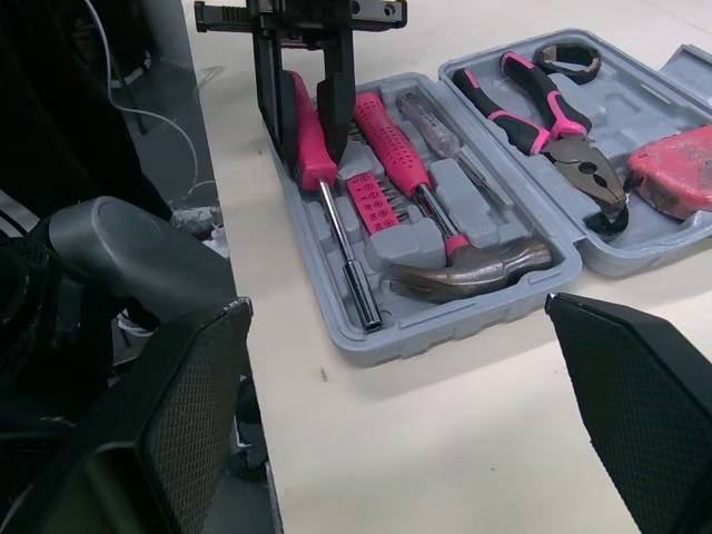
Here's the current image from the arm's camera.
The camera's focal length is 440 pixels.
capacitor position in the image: capacitor not found
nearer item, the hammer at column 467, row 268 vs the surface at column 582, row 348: the surface at column 582, row 348
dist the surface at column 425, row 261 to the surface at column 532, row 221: 5.8 centimeters
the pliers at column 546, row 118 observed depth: 27.2 centimeters
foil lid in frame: N
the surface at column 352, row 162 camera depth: 26.0 centimeters
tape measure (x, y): column 672, row 168
